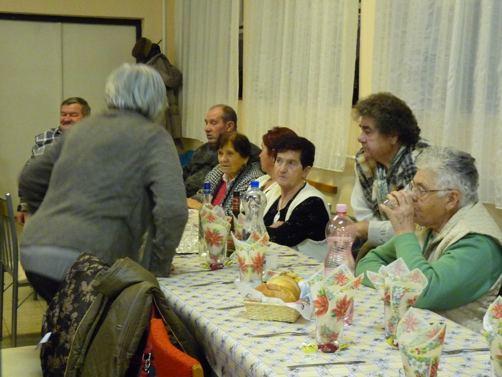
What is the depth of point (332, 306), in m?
2.24
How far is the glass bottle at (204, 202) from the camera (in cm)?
348.7
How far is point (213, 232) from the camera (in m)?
3.32
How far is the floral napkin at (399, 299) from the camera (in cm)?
237.3
